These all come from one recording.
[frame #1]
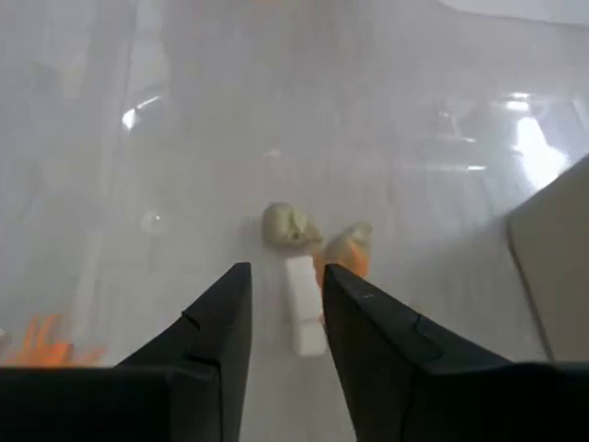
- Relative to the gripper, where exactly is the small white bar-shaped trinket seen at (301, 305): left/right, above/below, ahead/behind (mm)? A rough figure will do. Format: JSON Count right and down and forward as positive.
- {"right_mm": 5, "down_mm": 25, "forward_mm": 31}
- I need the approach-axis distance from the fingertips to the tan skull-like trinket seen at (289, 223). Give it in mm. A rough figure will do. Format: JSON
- {"answer_mm": 55}
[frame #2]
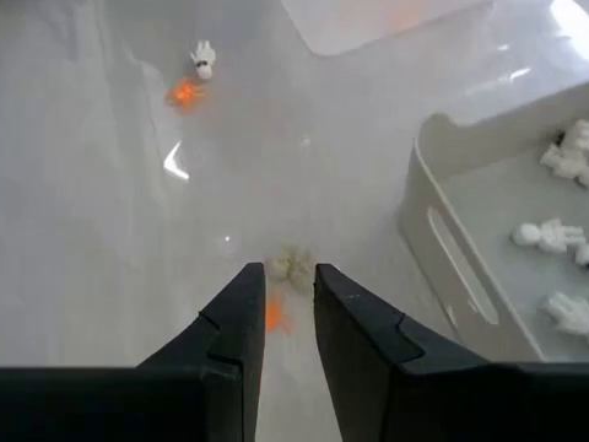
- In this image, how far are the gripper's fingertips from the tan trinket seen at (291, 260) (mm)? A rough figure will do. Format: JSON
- {"answer_mm": 139}
